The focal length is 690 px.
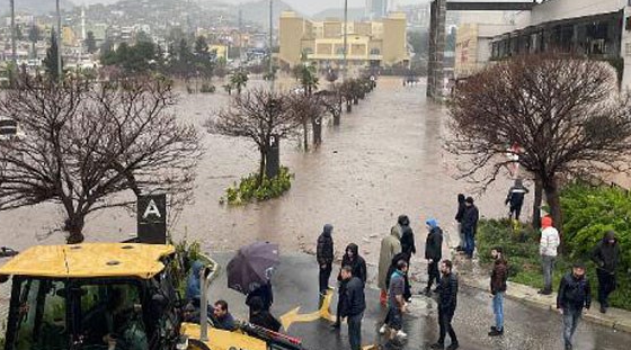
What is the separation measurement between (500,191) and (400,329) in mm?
13686

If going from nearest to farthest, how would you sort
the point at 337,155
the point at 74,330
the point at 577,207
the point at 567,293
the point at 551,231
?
the point at 74,330, the point at 567,293, the point at 551,231, the point at 577,207, the point at 337,155

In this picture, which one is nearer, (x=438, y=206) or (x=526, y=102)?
(x=526, y=102)

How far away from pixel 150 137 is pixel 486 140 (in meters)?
8.03

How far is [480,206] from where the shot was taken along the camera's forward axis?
818 inches

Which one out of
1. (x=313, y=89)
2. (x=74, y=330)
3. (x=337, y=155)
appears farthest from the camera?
(x=313, y=89)

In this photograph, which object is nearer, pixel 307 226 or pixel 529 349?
pixel 529 349

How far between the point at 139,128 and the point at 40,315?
7942mm

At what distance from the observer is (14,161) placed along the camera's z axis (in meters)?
11.7

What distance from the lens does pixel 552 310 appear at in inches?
462

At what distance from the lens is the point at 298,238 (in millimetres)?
16854

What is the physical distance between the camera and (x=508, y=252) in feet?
49.3

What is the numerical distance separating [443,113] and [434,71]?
18.3 m

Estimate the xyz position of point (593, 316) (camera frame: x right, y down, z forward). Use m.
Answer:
(4.51, 2.30, 11.30)

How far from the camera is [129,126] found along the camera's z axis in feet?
48.7

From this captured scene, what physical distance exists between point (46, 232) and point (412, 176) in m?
13.7

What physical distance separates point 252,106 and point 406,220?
45.8 feet

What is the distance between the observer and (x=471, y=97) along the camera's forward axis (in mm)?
20397

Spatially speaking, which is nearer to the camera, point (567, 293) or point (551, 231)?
point (567, 293)

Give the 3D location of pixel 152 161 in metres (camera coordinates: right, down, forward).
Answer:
(-3.26, -0.27, 13.92)

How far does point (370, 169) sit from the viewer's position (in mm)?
27699

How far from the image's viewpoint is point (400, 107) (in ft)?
212

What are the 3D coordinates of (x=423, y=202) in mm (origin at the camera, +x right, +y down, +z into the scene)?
(3289, 826, 21229)
